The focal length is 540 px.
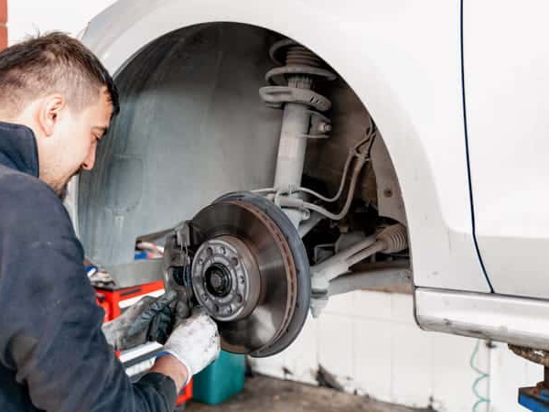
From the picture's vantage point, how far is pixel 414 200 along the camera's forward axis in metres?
0.87

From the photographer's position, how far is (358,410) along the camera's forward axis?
10.6 feet

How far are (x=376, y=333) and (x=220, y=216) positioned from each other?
2.43 m

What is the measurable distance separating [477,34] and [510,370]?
2596 millimetres

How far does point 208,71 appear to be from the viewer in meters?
1.48

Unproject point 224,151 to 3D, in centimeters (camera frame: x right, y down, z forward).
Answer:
(-15, -16, 160)

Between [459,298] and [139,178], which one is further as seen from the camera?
[139,178]

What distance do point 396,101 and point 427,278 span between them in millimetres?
290

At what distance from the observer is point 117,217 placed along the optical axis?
1486mm

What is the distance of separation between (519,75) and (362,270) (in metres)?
0.73

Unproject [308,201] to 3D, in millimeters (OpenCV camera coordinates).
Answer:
(87, -11, 1382)

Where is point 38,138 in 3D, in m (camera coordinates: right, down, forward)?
(-0.36, -0.10, 0.80)

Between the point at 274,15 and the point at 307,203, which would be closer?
the point at 274,15

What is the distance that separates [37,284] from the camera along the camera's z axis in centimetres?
63

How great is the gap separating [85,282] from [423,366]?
2875mm

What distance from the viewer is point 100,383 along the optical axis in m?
0.68

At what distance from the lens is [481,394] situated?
9.92 ft

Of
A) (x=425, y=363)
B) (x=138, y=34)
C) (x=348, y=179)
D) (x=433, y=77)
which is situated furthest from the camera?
(x=425, y=363)

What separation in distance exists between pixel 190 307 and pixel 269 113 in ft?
2.08

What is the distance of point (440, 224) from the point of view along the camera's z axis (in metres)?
0.85

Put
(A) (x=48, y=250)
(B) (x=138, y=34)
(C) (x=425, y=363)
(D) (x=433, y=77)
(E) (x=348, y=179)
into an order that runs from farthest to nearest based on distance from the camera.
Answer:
1. (C) (x=425, y=363)
2. (E) (x=348, y=179)
3. (B) (x=138, y=34)
4. (D) (x=433, y=77)
5. (A) (x=48, y=250)

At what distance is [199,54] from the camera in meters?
1.42

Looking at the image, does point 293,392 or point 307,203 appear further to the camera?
point 293,392
